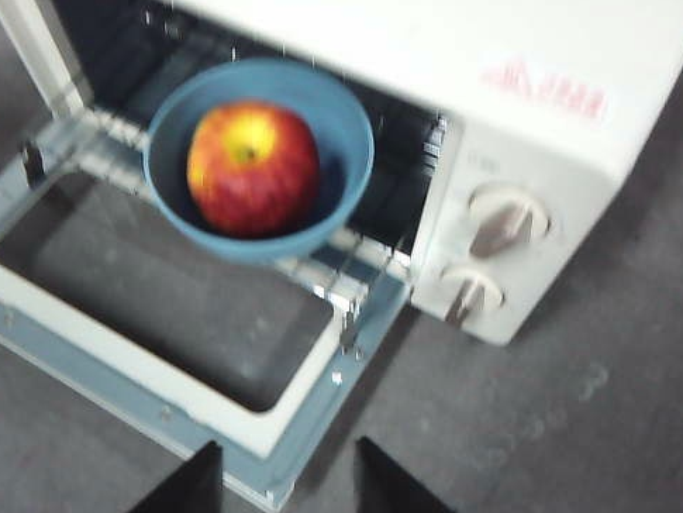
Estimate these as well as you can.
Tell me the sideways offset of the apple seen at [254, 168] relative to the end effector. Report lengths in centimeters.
Left: 1.7 centimeters.

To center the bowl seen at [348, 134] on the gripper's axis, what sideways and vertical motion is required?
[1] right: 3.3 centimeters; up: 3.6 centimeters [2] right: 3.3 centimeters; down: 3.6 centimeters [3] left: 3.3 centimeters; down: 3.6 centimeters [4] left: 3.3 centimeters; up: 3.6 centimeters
[1]

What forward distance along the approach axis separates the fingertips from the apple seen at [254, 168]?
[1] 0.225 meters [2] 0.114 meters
[1]

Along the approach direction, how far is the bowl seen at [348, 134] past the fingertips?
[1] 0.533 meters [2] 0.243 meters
[2]

